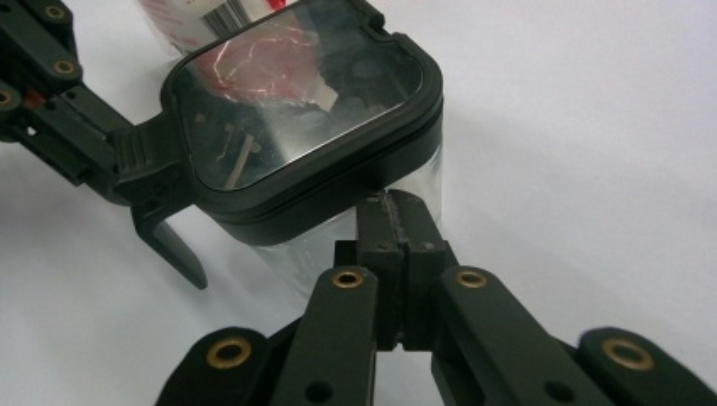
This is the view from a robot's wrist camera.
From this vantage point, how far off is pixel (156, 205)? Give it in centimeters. around 12.9 cm
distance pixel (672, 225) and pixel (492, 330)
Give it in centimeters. around 14.2 cm
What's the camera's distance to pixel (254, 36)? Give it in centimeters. around 11.5 cm
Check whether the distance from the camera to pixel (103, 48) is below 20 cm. nope
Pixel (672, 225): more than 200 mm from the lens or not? nope
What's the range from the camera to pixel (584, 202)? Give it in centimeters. around 16.2 cm
